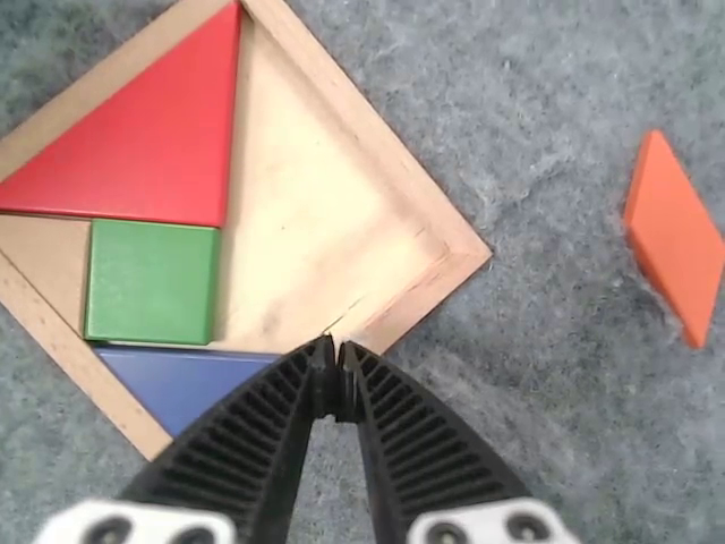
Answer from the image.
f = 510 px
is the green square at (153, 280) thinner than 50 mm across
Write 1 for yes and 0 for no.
1
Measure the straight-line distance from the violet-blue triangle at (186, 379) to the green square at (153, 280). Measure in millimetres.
About 32 mm.
